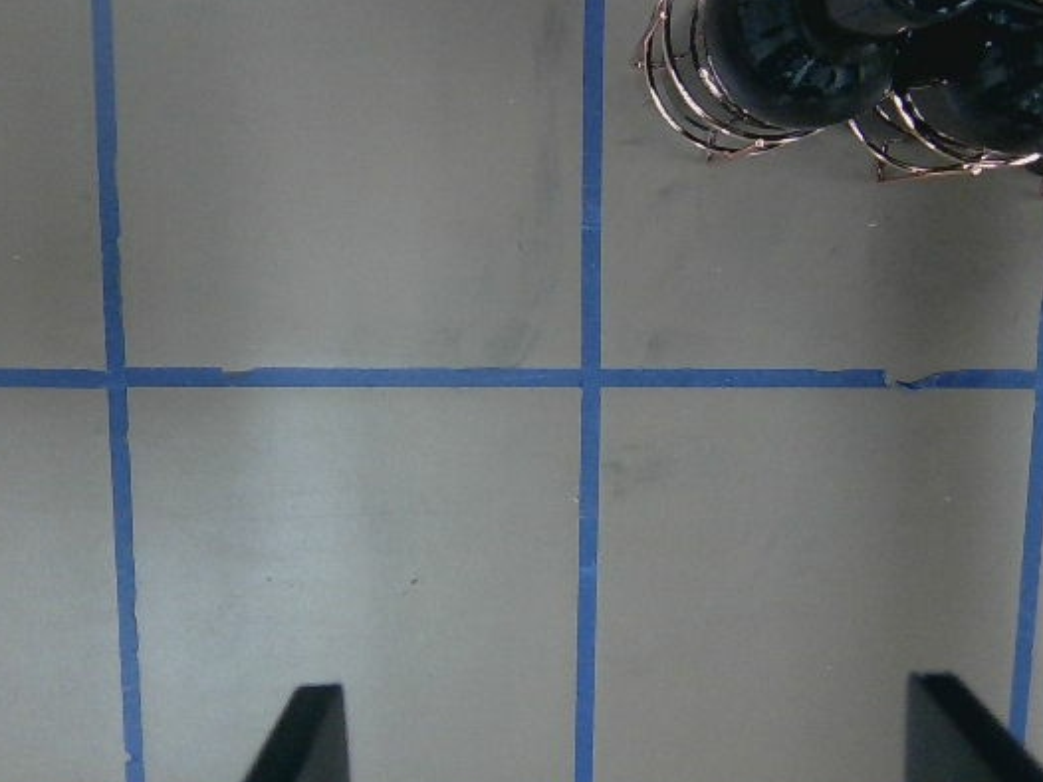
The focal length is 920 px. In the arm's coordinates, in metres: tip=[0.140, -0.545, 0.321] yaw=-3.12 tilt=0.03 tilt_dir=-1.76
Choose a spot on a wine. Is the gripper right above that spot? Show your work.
Wine: pixel (806, 10)
Spot straight below the gripper: (573, 432)
Error right in the image ≈ 0.066 m
Error up in the image ≈ 0.155 m
Image right, in the arm's axes = (cos(yaw), sin(yaw)) = (cos(-3.12), sin(-3.12)) = (-1.000, -0.022)
Image up, in the arm's axes = (-sin(yaw), cos(yaw)) = (0.022, -1.000)
Move = error right × image right + error up × image up = 0.066 × (-1.000, -0.022) + 0.155 × (0.022, -1.000) = (-0.063, -0.156) m
Goal = tip + move = (0.140, -0.545) + (-0.063, -0.156) = (0.077, -0.701) m
Distance to move = √((-0.063)² + (-0.156)²) = 0.168 m
Lined up (within 0.02 m)? 0.168 ≥ 0.02, so no
